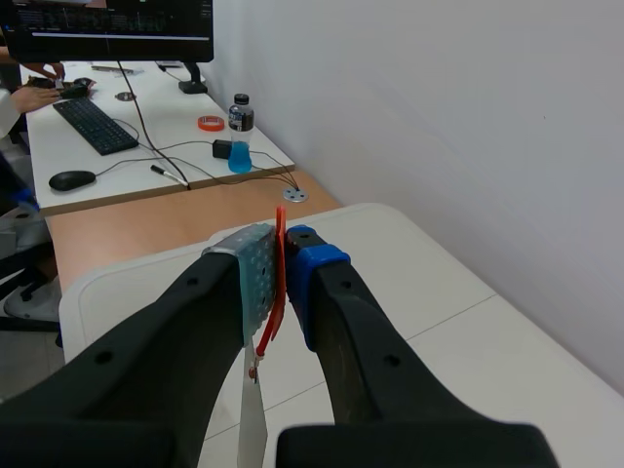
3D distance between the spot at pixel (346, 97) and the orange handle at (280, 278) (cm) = 90.3
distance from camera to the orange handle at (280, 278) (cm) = 12.7
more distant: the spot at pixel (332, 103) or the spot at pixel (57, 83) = spot at pixel (57, 83)
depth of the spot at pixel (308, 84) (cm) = 107.2
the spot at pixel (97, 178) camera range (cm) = 99.2
